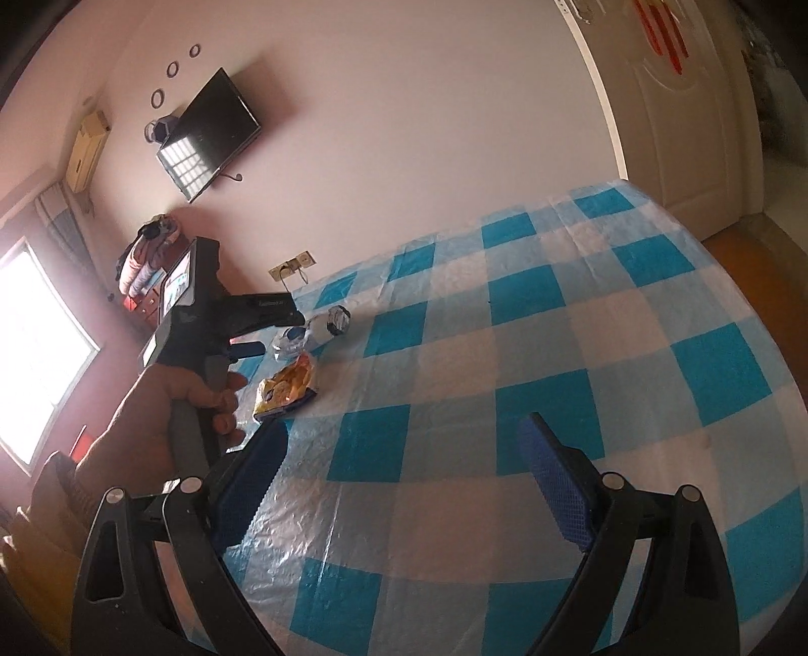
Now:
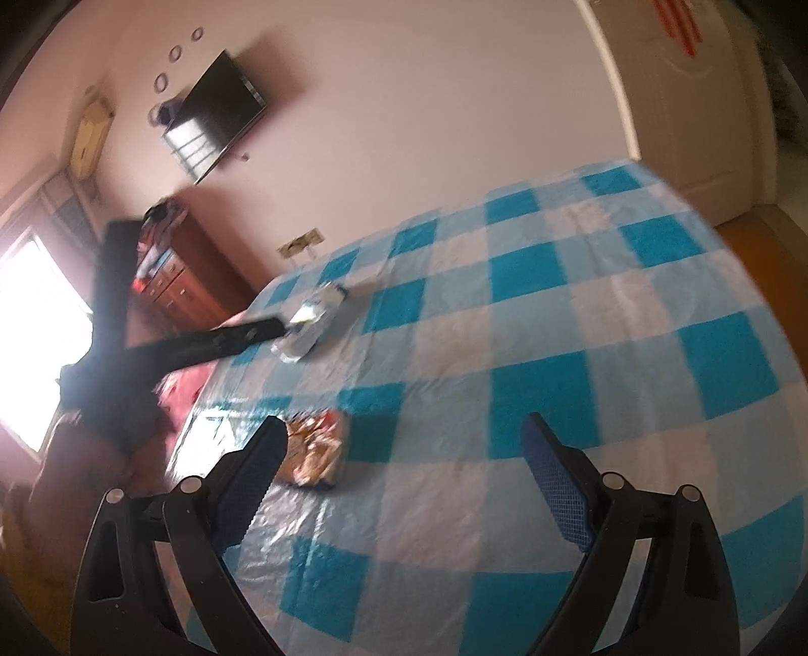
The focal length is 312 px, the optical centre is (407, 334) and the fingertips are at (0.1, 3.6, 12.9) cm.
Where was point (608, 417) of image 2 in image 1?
[610, 429]
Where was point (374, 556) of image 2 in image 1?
[387, 574]
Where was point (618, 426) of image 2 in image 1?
[621, 437]
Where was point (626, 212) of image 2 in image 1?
[620, 233]
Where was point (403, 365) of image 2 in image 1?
[407, 387]
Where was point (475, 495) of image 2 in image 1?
[486, 511]
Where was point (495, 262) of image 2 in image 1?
[494, 285]
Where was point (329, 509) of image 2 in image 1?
[338, 530]
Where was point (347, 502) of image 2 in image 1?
[356, 522]
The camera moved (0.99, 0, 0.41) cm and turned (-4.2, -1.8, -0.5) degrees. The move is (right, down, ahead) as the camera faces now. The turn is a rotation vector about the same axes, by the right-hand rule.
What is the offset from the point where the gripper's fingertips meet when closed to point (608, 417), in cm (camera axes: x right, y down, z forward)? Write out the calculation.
Same point in image 1: (610, 429)
Lens distortion: too large to triangulate
Depth ≈ 12.1 cm
Right of the camera ≈ 9.5 cm
Down from the camera ≈ 3.9 cm
Offset = (right, down, depth) - fingertips = (9.5, 3.9, 12.1) - (0.1, 3.6, 12.9) = (9.4, 0.3, -0.8) cm
Would the fingertips close on that exact spot? no
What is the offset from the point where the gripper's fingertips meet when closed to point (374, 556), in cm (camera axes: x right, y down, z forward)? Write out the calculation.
Same point in image 1: (387, 574)
Lens distortion: too large to triangulate
Depth ≈ 13.1 cm
Right of the camera ≈ -1.7 cm
Down from the camera ≈ 11.5 cm
Offset = (right, down, depth) - fingertips = (-1.7, 11.5, 13.1) - (0.1, 3.6, 12.9) = (-1.8, 7.9, 0.2) cm
Would the fingertips close on that exact spot? no
